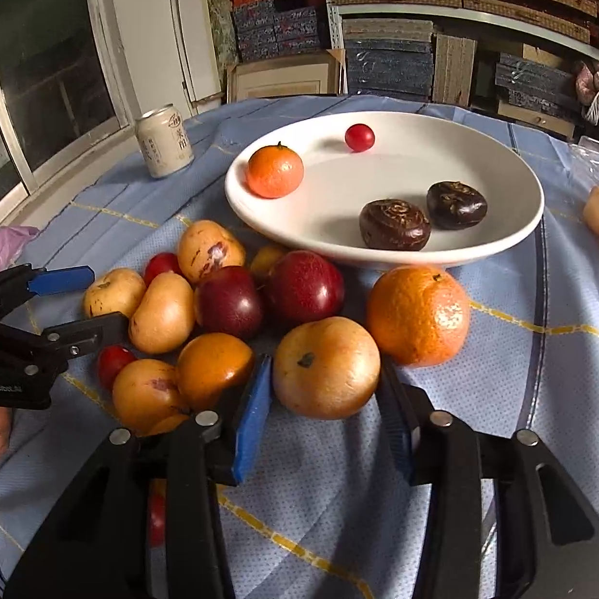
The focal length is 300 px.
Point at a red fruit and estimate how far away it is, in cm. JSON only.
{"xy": [304, 288], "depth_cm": 13.1}
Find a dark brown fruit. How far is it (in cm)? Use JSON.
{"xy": [454, 205], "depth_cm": 17.2}
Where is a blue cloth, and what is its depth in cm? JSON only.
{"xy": [562, 355], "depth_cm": 12.1}
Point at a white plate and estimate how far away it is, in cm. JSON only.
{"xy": [417, 150], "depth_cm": 27.7}
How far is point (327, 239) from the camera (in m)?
0.19
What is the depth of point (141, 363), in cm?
11.7
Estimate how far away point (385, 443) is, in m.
0.11
